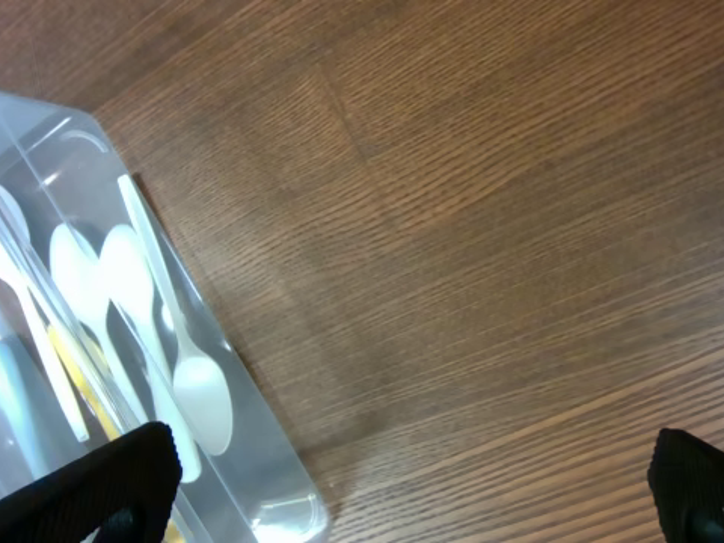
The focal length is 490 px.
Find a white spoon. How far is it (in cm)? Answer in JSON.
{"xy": [124, 272], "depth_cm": 28.7}
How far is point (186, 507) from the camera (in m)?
0.309
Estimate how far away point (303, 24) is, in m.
0.249
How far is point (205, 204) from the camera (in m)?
0.275
